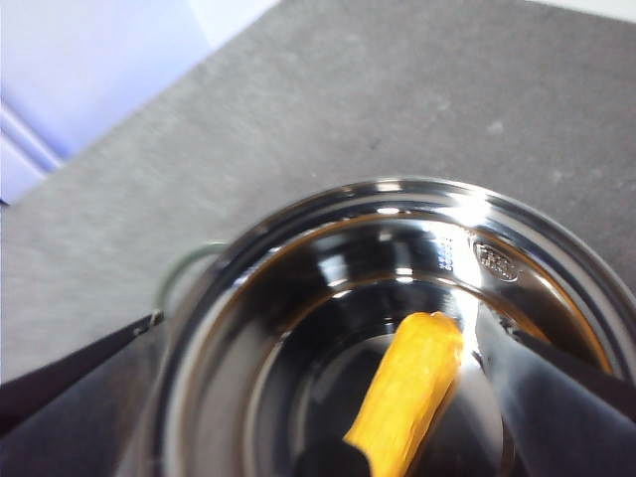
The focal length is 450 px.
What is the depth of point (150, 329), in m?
0.115
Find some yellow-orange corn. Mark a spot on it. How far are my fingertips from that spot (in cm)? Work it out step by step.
Where the fingertips would meet: pixel (325, 323), depth ≈ 13.4 cm
Yellow-orange corn: pixel (413, 389), depth ≈ 24.0 cm
Forward = object depth − fingertip depth = 24.0 − 13.4 = 10.6 cm
Right of the fingertips ≈ 4.7 cm
Down from the fingertips ≈ 5.5 cm
Distance = √(forward² + right² + down²) = √(10.6² + 4.7² + 5.5²) = 12.8 cm
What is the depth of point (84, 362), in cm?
9.5
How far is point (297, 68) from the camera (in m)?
0.583
